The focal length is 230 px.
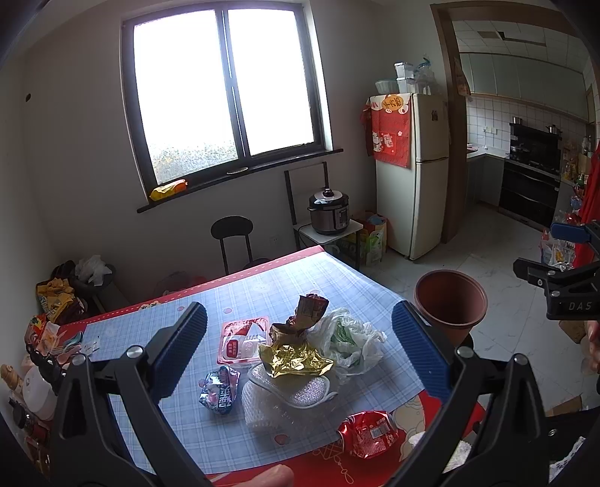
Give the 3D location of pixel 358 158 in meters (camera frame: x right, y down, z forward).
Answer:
(0.508, -0.717, 1.891)

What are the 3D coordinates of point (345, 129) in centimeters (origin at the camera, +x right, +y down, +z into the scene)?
(36.7, -91.1, 172.4)

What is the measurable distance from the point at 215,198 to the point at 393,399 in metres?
1.436

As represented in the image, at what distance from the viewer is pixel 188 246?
1442 mm

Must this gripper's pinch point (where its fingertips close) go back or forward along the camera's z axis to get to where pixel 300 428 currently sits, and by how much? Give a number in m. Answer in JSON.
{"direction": "forward", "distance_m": 0.165}

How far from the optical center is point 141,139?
110.7 centimetres

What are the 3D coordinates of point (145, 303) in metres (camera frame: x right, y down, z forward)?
(-0.590, 0.241, 0.710)

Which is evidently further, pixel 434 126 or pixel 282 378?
pixel 434 126

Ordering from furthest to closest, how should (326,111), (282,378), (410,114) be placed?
1. (326,111)
2. (410,114)
3. (282,378)

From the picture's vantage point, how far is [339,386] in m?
0.372

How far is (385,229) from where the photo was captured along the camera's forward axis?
189.3 cm

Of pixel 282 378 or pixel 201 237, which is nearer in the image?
pixel 282 378

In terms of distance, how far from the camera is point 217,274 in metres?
1.636

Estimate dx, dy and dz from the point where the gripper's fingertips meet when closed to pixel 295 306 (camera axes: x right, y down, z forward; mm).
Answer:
(-14, 154, 511)

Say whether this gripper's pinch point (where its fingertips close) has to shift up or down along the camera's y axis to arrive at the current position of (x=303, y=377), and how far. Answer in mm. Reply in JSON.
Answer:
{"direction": "down", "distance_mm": 217}

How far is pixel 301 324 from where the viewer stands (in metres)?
0.477

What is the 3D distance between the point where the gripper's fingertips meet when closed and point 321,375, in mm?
329

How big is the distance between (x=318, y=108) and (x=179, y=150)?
1.135 m

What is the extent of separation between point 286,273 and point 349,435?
0.567 meters

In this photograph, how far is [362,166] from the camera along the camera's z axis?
1.937 metres

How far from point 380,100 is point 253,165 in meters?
1.103

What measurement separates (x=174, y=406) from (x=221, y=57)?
1852 millimetres

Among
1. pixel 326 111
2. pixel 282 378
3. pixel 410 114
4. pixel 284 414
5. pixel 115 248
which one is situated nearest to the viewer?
pixel 284 414

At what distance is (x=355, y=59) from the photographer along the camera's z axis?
58.72 inches

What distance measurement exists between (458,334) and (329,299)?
1.339 feet

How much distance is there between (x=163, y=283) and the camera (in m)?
1.384

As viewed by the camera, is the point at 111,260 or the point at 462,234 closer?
the point at 111,260
